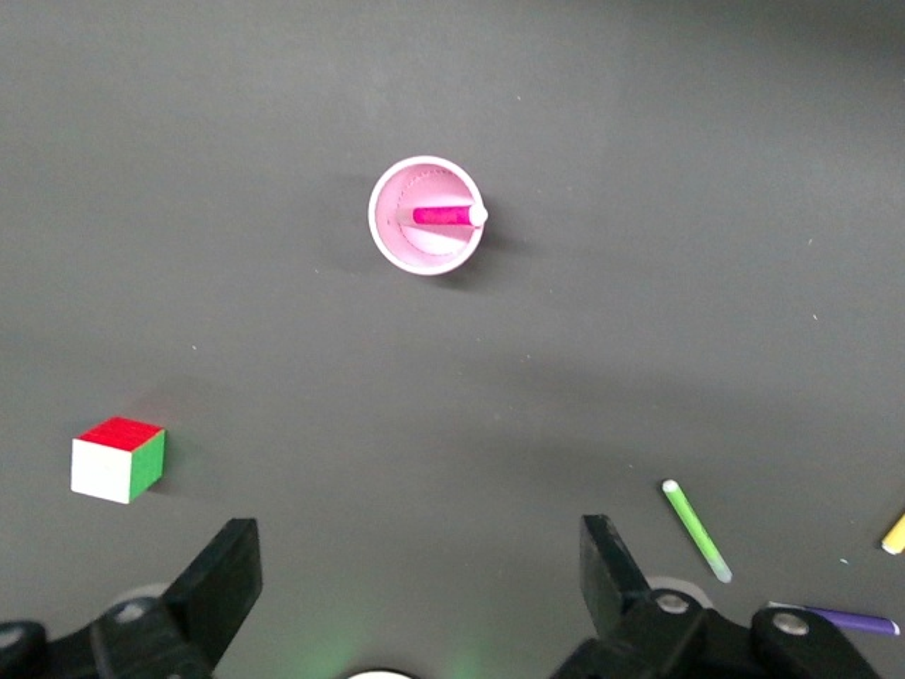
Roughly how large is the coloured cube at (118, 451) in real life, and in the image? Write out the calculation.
Actual size ≈ 8.5 cm
Edge pixels: (109, 499), (125, 419)
Size in pixels = sqrt((125 - 109)^2 + (499 - 419)^2) = 82 px
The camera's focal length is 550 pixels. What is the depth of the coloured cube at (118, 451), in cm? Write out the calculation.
Distance from the camera = focal length * actual size / size in pixels = 550 * 8.5 / 82 = 57.0 cm
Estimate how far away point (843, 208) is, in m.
0.487
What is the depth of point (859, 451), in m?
0.543
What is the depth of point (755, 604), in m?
0.594
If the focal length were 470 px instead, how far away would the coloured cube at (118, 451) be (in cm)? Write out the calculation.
Distance from the camera = focal length * actual size / size in pixels = 470 * 8.5 / 82 = 48.7 cm
